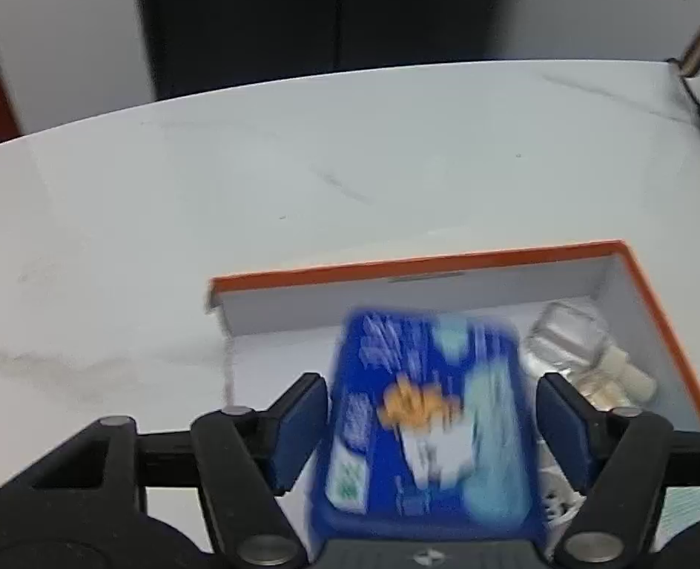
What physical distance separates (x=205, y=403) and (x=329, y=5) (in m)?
1.11

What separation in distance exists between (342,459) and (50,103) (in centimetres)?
128.9

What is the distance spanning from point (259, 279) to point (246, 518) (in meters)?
0.21

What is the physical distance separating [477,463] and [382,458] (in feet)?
0.07

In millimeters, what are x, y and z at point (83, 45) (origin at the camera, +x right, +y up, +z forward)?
(-600, 502, 1029)

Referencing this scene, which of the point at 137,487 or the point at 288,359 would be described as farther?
the point at 288,359

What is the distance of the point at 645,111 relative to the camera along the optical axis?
1.512ft

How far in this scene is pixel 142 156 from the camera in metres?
0.40

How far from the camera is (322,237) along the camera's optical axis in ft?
1.16

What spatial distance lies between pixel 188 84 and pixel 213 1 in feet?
0.72

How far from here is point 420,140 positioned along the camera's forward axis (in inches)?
16.36

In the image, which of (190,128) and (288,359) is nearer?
(288,359)

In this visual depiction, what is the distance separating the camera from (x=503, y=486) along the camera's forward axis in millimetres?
107

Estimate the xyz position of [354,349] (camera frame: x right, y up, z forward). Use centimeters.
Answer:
(0.1, -1.7, 14.6)

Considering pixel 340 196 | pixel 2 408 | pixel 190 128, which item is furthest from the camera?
pixel 190 128

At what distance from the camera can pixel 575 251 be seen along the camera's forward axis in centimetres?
28.9

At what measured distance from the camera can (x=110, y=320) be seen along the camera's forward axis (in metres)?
0.31

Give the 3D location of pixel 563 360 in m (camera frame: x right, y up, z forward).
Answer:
(0.108, -0.040, 0.267)

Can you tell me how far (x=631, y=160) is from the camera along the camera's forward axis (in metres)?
0.41

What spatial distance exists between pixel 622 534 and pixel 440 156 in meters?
0.37

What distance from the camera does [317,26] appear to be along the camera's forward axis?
46.77 inches

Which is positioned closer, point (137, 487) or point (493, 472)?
point (137, 487)

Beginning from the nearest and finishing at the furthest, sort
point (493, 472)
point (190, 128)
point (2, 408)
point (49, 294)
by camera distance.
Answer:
point (493, 472) → point (2, 408) → point (49, 294) → point (190, 128)
